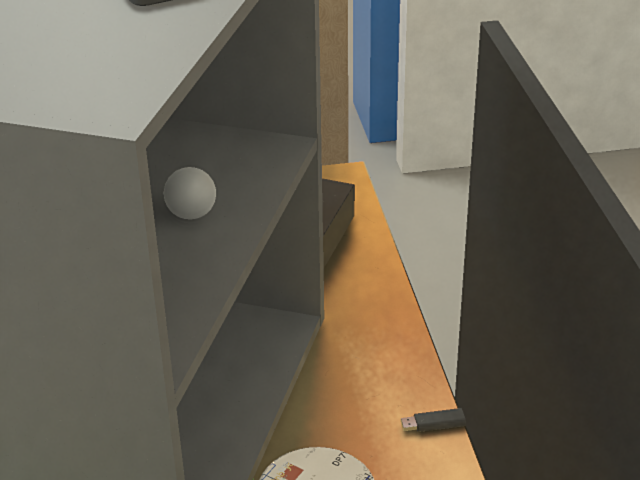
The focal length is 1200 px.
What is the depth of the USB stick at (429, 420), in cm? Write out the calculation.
True span ≈ 5.4 cm
Edge pixels: (401, 424), (464, 416)
Span in pixels = √((464 - 401)² + (424 - 416)²) = 64 px
Depth = focal length · true span / span in pixels = 1200 · 5.4 / 64 = 101.2 cm
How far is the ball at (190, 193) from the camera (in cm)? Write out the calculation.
True span ≈ 3.8 cm
Edge pixels: (190, 167), (190, 218)
Span in pixels = 218 - 167 = 51 px
Depth = focal length · true span / span in pixels = 1200 · 3.8 / 51 = 89.4 cm
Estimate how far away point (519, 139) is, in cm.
122.5
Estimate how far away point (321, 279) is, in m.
1.116
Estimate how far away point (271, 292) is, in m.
1.136
